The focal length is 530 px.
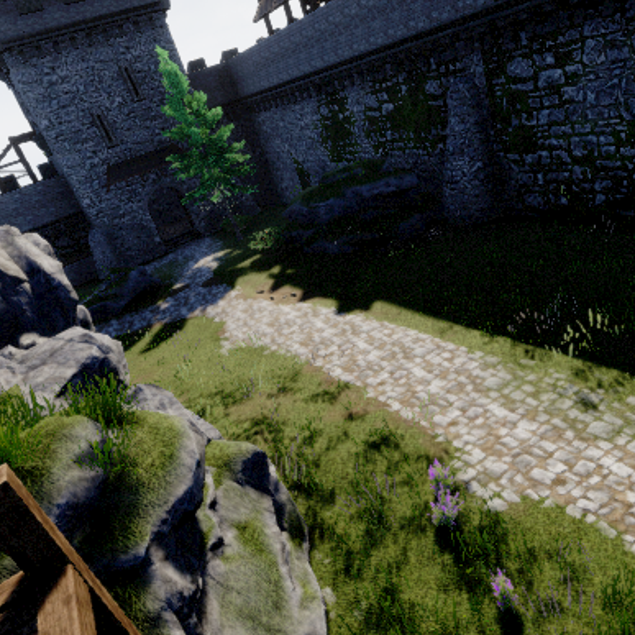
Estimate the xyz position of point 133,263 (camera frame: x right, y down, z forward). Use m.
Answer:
(-12.62, -3.58, 37.78)

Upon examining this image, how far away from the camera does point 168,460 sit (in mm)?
7235

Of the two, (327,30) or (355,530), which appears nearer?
(355,530)

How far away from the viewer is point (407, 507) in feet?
30.5

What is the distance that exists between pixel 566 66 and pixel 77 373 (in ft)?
58.7

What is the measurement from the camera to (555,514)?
8141mm

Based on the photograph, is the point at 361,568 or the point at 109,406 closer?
the point at 109,406

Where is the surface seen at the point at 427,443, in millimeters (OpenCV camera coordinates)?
(2338, 2690, 10756)

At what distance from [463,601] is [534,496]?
7.63 feet

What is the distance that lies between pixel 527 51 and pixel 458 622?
19.1m

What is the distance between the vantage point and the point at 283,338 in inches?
712

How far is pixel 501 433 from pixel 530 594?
157 inches

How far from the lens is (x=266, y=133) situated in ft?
135

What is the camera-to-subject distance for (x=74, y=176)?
35.6 metres

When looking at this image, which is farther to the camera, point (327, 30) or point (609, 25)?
point (327, 30)

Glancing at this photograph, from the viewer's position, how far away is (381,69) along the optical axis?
2618 centimetres

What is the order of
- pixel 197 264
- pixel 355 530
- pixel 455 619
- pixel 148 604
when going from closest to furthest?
pixel 148 604 → pixel 455 619 → pixel 355 530 → pixel 197 264

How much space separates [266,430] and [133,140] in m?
30.3

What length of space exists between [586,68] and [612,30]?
4.38 feet

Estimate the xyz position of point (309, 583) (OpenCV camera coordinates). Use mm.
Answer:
(-118, 4331, 8233)

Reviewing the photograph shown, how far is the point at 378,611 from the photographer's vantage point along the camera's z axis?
7628mm

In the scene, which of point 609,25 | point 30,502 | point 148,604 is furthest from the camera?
point 609,25

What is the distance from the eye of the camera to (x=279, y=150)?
40488 mm
